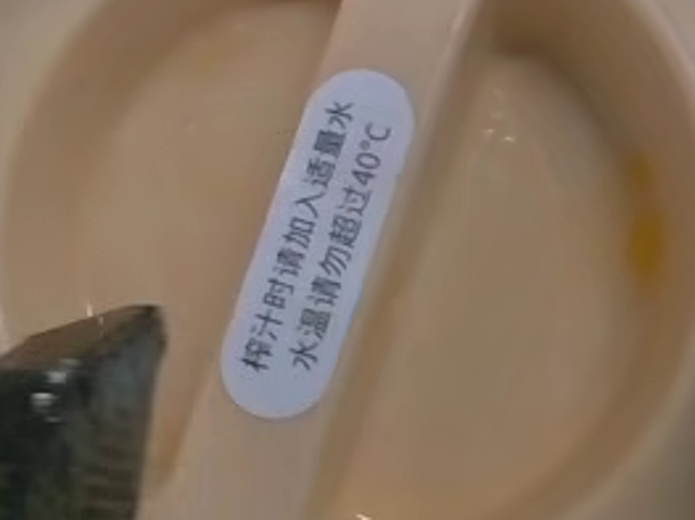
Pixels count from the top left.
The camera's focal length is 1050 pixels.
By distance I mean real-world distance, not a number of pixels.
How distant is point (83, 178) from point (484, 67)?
The 3D distance between point (484, 67) and point (83, 178) comes to 4.9 cm.
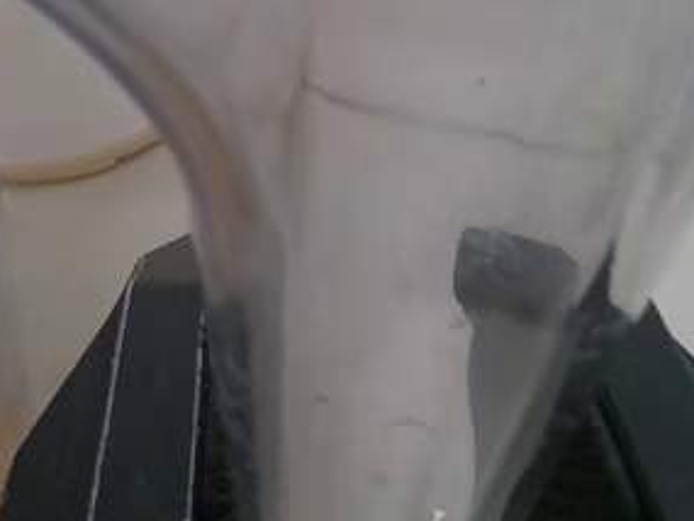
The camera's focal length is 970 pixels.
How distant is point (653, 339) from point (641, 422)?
The 3D distance between point (641, 422) and point (653, 339) comes to 0.9 cm.
